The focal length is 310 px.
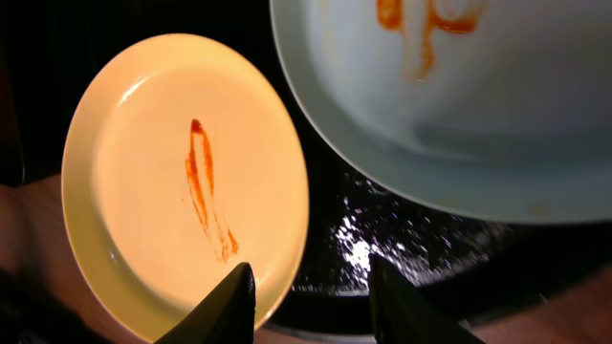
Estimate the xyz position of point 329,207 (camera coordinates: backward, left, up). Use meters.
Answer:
(-0.168, -0.014, -0.020)

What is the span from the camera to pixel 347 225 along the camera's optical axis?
16.5 cm

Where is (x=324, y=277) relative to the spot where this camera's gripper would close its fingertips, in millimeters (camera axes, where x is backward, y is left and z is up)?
(-80, -12, -25)

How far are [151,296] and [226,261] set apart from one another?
69mm

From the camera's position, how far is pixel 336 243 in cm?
16.9

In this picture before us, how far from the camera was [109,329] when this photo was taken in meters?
0.305

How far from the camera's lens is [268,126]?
0.543ft

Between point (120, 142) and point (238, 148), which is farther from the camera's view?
point (120, 142)

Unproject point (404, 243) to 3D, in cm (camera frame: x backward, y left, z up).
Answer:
(-15.2, -5.0, -3.6)

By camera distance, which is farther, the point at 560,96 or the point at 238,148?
the point at 238,148

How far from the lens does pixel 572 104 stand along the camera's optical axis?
4.28 inches

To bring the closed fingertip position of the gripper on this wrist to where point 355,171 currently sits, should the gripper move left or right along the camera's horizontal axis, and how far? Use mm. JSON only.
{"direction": "right", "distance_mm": 27}

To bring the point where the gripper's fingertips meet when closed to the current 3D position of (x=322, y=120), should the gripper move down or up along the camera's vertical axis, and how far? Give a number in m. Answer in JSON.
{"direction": "up", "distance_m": 0.057}

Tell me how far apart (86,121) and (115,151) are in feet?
0.085

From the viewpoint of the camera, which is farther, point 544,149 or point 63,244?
point 63,244

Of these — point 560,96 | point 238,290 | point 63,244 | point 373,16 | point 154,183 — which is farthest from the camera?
point 63,244

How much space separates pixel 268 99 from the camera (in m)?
0.159

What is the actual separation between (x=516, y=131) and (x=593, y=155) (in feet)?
0.079

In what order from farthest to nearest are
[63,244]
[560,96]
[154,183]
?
[63,244], [154,183], [560,96]

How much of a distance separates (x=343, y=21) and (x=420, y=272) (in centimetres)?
12.4

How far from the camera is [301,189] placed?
0.518 feet

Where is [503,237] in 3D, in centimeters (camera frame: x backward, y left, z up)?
(-13.2, -8.6, -2.9)

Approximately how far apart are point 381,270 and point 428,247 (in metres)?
0.076

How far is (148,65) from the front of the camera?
0.191 metres

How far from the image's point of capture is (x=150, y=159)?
0.689 feet

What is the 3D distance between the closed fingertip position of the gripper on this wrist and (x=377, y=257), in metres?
0.076

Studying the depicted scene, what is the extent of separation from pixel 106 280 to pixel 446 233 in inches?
8.62
